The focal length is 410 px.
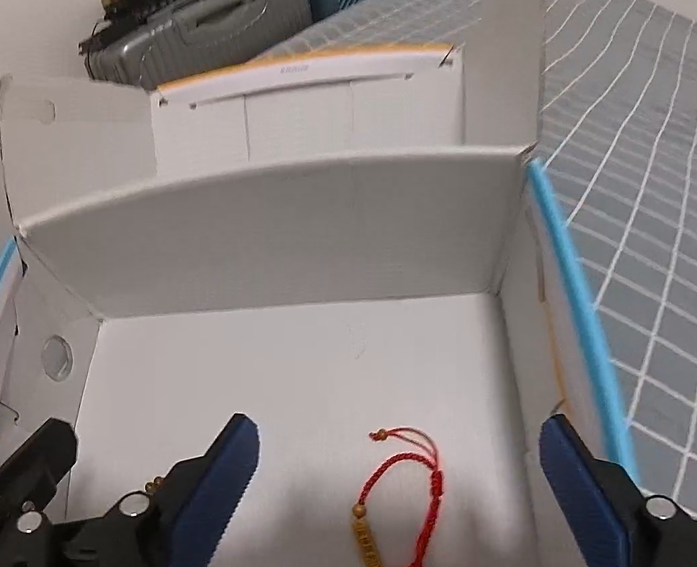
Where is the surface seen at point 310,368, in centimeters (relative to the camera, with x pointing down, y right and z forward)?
(5.4, -2.5, 26.3)

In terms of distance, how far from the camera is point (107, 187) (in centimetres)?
33.5

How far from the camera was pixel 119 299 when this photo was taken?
0.952 ft

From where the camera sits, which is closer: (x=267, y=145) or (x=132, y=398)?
(x=132, y=398)

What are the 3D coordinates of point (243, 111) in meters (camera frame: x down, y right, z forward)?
(-0.180, -0.114, 0.403)

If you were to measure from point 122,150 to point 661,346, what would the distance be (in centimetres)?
50.2

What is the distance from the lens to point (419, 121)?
0.389m

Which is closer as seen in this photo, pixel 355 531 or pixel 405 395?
pixel 355 531

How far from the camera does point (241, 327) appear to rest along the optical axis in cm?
28.8

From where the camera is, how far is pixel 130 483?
0.755ft

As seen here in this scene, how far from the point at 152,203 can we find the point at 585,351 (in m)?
0.224

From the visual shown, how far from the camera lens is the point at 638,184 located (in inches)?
13.46

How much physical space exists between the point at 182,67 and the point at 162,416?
0.619 m

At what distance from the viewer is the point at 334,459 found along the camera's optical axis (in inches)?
8.88

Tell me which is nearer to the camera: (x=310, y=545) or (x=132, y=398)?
(x=310, y=545)

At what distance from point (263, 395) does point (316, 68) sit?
316 millimetres

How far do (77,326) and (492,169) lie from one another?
12.48 inches

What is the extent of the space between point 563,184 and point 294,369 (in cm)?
29.4

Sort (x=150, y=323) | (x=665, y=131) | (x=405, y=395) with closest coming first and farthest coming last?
(x=405, y=395) < (x=150, y=323) < (x=665, y=131)

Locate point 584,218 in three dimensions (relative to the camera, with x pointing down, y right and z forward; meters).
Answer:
(-0.060, 0.202, 0.314)

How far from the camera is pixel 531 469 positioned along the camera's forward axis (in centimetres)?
19.3

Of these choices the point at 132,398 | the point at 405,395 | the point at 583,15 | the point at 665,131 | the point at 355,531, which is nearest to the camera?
the point at 355,531

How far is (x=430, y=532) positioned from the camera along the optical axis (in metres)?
0.190
